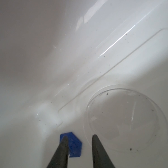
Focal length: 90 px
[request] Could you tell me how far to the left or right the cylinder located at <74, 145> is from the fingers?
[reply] Left: 7 mm
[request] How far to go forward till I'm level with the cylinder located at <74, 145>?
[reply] Approx. 32 mm
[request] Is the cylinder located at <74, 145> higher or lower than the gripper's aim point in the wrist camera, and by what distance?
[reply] Down: 55 mm
